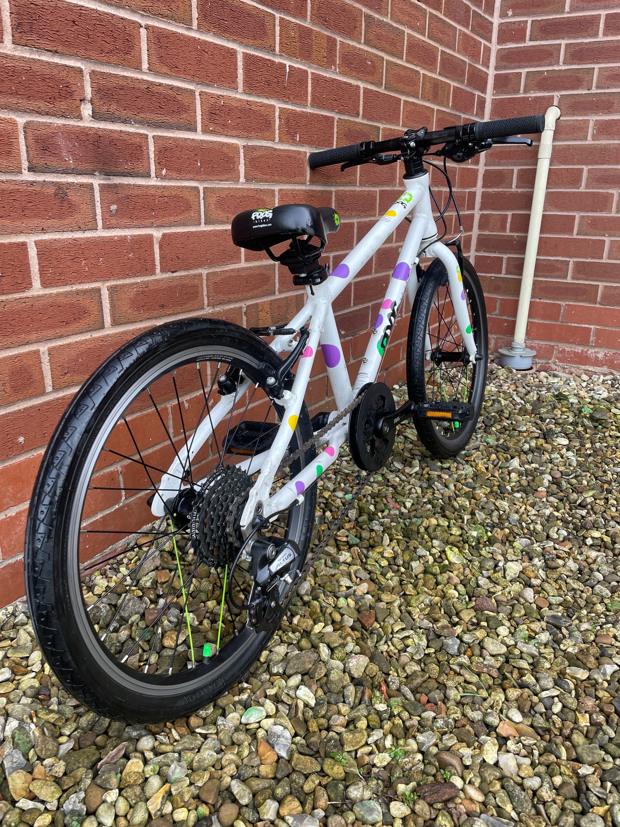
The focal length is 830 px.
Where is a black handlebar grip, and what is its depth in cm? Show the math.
Position in the image: (509, 127)
Edges: (473, 132), (544, 122)
Size in the image = √((544 − 473)² + (132 − 122)²) = 72 px
Real size ≈ 11.0 cm
Distance from the camera = focal length × real size ÷ size in the image = 830 × 11.0 ÷ 72 = 126.8 cm
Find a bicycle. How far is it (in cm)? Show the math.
Position in the image: (240, 450)
Edges: (58, 677), (509, 119)
Size in the image = √((509 − 58)² + (677 − 119)²) = 717 px
Real size ≈ 102.5 cm
Distance from the camera = focal length × real size ÷ size in the image = 830 × 102.5 ÷ 717 = 118.7 cm
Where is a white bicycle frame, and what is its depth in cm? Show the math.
Position in the image: (332, 354)
Edges: (161, 515), (434, 220)
Size in the image = √((434 − 161)² + (515 − 220)²) = 402 px
Real size ≈ 63.4 cm
Distance from the camera = focal length × real size ÷ size in the image = 830 × 63.4 ÷ 402 = 130.9 cm
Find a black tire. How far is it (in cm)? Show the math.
Position in the image: (65, 544)
Edges: (104, 713), (164, 326)
Size in the image = √((164 − 104)² + (713 − 326)²) = 392 px
Real size ≈ 43.2 cm
Distance from the camera = focal length × real size ÷ size in the image = 830 × 43.2 ÷ 392 = 91.5 cm
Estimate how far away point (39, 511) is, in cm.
87.6
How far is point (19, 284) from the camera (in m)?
1.095
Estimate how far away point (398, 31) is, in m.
1.782
